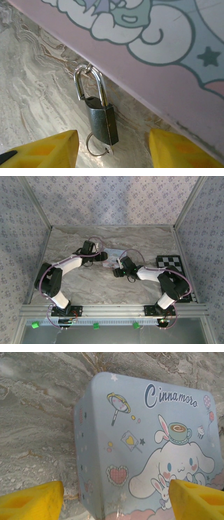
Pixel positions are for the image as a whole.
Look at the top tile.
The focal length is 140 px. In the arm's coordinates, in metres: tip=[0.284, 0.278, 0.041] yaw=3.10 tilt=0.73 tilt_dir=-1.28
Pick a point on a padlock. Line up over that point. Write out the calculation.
Padlock: pixel (101, 122)
Where the gripper would land: (117, 134)
Gap right in the image ≈ -0.010 m
Gap up in the image ≈ 0.009 m
Image right, in the arm's axes = (cos(yaw), sin(yaw)) = (cos(3.10), sin(3.10)) = (-0.999, 0.042)
Image up, in the arm's axes = (-sin(yaw), cos(yaw)) = (-0.042, -0.999)
Move = gap right × image right + gap up × image up = -0.010 × (-0.999, 0.042) + 0.009 × (-0.042, -0.999) = (0.010, -0.009) m
New position = tip + move = (0.284, 0.278) + (0.010, -0.009) = (0.294, 0.269) m
Length of the move = √(0.010² + (-0.009)²) = 0.013 m
Lined up before the move (within 0.02 m)? 0.013 < 0.02, so yes
